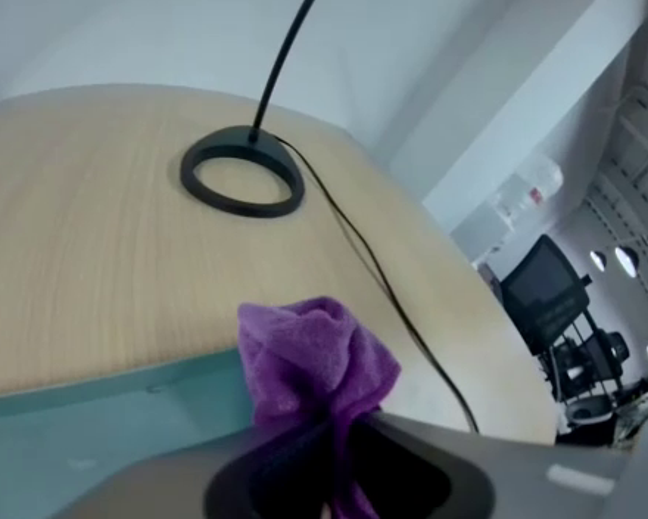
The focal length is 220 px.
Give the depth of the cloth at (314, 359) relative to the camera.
0.103 meters
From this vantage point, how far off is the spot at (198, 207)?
0.193 meters
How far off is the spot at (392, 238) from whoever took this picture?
0.323 meters
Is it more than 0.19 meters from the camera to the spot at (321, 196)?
yes
